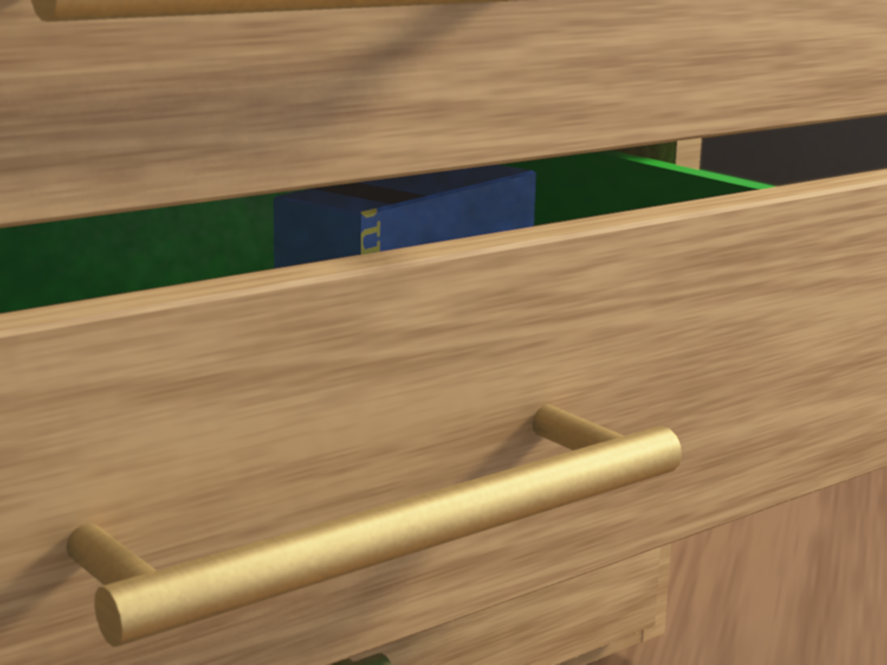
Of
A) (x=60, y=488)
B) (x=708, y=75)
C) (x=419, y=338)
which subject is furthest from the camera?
(x=708, y=75)

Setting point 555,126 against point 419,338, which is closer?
point 419,338

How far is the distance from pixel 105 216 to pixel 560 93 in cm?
20.5

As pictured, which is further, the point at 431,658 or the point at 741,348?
the point at 431,658

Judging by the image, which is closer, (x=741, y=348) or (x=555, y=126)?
(x=555, y=126)

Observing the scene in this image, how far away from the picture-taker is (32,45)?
0.276 m

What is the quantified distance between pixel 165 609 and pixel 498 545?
0.385 ft

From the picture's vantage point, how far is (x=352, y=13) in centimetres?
31.7

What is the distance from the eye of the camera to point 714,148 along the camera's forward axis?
1.500m

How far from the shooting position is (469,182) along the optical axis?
0.416m

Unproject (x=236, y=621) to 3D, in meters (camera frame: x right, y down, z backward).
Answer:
(-0.044, 0.061, -0.321)

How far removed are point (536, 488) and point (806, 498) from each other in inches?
18.09

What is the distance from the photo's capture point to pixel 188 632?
0.314 meters

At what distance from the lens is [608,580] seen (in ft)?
1.843

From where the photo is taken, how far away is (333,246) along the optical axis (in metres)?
0.385

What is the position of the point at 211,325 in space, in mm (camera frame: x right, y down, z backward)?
(-46, -1, -299)

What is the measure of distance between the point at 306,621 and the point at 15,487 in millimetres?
80

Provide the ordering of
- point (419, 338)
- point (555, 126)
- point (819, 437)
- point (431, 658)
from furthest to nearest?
point (431, 658)
point (819, 437)
point (555, 126)
point (419, 338)

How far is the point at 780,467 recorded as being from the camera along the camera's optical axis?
429 millimetres

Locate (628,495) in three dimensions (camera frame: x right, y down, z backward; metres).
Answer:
(0.048, 0.042, -0.391)

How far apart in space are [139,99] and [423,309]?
0.078 m

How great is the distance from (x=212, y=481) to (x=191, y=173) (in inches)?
2.47

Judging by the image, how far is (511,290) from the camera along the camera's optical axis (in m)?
0.347
